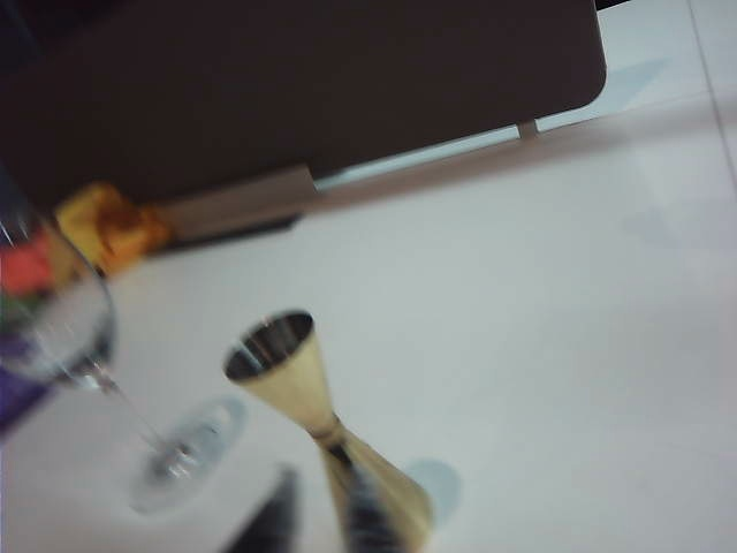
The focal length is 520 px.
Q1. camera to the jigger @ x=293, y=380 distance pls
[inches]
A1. Somewhere near 8.2 in.

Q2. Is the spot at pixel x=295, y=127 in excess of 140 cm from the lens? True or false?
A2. false

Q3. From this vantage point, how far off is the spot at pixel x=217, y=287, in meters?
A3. I'd estimate 0.676 m.

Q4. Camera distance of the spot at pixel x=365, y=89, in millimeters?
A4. Looks like 706 mm.

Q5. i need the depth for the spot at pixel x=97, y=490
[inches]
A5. That's 16.5 in.

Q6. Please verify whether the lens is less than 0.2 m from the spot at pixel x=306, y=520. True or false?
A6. false

